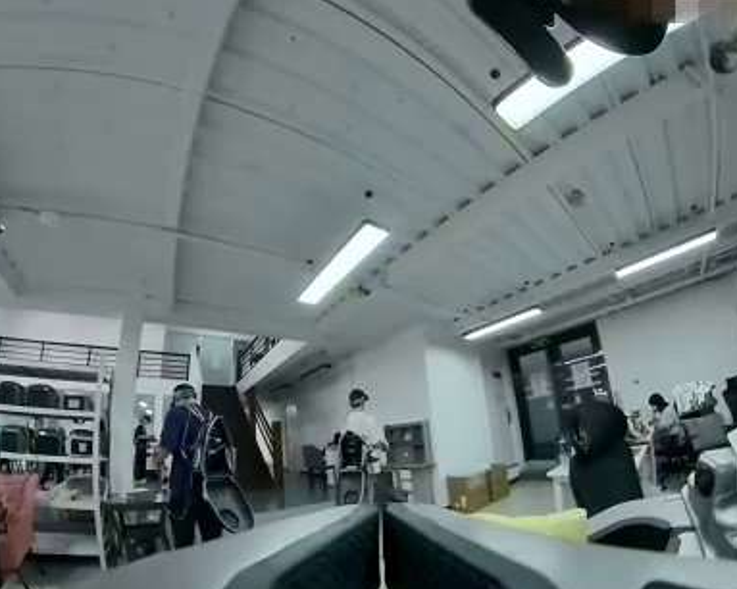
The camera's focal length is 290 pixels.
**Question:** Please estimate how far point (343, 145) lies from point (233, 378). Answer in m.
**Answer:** 6.54 metres.

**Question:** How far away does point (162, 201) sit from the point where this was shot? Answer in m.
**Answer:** 1.91 metres.

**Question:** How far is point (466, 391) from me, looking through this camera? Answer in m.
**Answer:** 4.06 metres.

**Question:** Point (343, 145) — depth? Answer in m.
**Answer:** 1.79 metres.

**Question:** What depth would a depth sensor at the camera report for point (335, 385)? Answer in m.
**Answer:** 5.15 metres.

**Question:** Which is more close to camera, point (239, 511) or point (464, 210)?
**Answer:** Point (239, 511).

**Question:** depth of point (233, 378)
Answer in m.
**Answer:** 6.64 metres.

